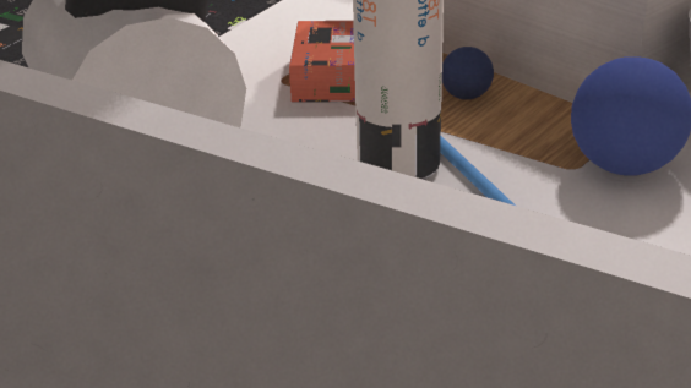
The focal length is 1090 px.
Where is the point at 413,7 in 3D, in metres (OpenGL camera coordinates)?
(0.038, 0.105, -0.621)

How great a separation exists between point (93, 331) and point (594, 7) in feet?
1.39

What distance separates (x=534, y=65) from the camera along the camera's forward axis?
0.79m

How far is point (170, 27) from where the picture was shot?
0.55m

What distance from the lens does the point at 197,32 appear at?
0.55m

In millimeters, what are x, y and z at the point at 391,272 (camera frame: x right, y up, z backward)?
(15, -25, -351)

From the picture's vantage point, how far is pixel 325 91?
2.565 feet

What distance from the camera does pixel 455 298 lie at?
342mm

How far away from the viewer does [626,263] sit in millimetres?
310

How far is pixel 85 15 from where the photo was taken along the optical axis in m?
0.56

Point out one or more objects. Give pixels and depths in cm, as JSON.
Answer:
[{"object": "can", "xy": [398, 63], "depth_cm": 63.7}, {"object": "ball", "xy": [631, 115], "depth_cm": 64.2}]

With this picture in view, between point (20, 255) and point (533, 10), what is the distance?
0.44m

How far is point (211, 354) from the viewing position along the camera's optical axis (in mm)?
425
